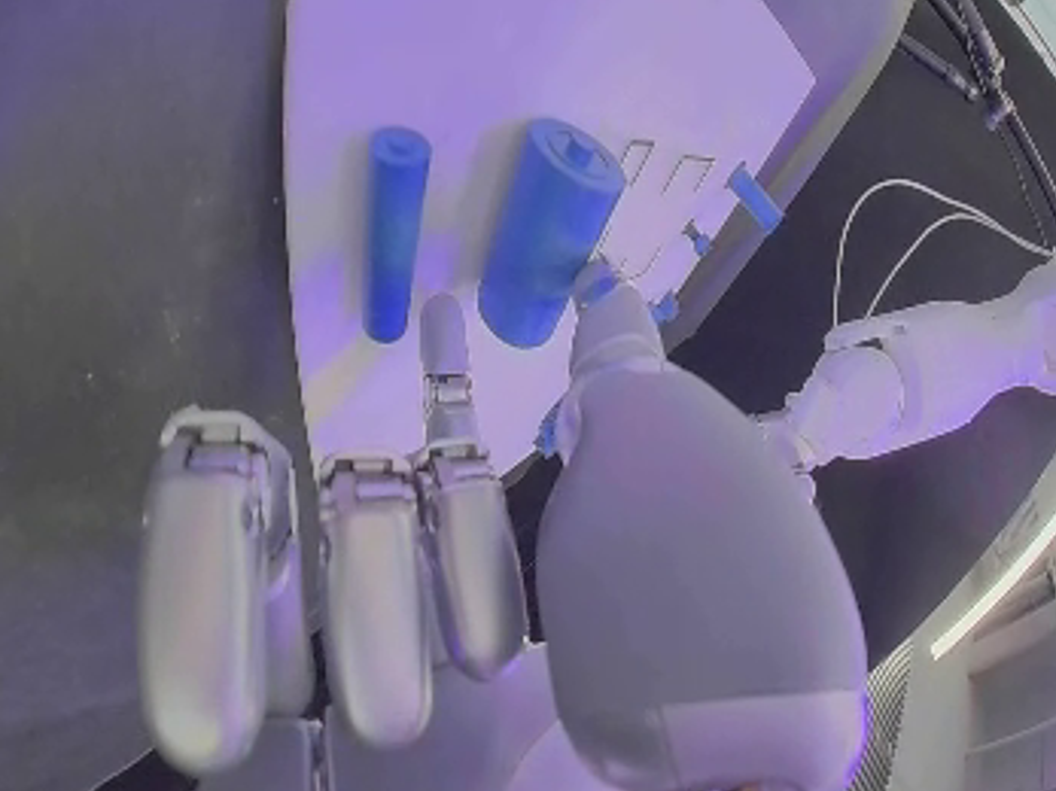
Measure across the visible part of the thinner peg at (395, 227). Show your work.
True size ~ 4.9 cm
Edges: (391, 342), (400, 129)
Size in pixels = sqrt((400 - 391)**2 + (342 - 129)**2) = 213 px
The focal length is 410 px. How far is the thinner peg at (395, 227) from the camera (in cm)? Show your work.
Depth = focal length * true size / size in pixels = 410 * 4.9 / 213 = 9.4 cm
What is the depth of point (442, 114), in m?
0.09
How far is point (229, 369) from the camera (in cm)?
10.1
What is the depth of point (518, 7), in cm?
8.2
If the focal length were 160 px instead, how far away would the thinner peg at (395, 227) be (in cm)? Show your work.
Depth = focal length * true size / size in pixels = 160 * 4.9 / 213 = 3.7 cm
